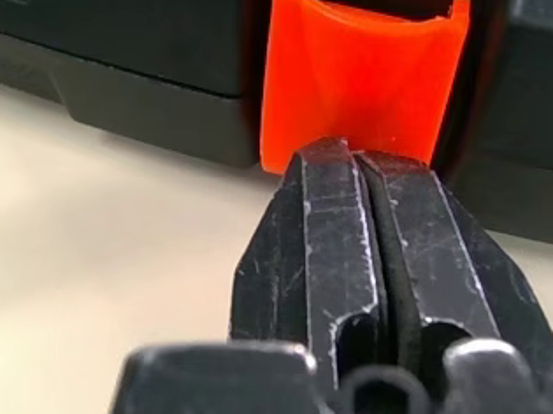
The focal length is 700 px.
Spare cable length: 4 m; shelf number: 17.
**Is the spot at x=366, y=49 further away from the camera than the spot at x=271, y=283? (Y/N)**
Y

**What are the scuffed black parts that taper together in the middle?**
The gripper's jaws

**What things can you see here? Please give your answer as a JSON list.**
["bright orange plastic piece", "dark grey object with a ridged edge", "black scratched gripper jaws", "pale surface"]

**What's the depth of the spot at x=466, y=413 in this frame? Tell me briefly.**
I'd estimate 1.9 in.

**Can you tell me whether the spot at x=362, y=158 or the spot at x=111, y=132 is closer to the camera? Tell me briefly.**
The spot at x=362, y=158.

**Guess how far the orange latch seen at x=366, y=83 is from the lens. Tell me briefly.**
Looks like 3.8 in.

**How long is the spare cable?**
The spare cable is 4 m long.

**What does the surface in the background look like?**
Plain, pale cream surface

